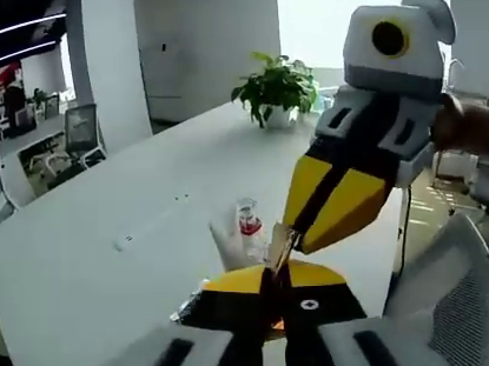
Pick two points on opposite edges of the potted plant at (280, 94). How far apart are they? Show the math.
Physical size ≈ 32.7 cm
Edges: (248, 76), (309, 110)
Size in the image = sqrt((309 - 248)^2 + (110 - 76)^2) = 70 px
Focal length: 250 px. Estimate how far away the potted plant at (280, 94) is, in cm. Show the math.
Distance = focal length * physical size / size in the image = 250 * 32.7 / 70 = 116.8 cm
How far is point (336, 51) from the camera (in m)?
2.29
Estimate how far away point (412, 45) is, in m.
0.12
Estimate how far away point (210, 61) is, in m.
2.97
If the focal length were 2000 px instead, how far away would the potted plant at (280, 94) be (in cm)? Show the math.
Distance = focal length * physical size / size in the image = 2000 * 32.7 / 70 = 934.3 cm
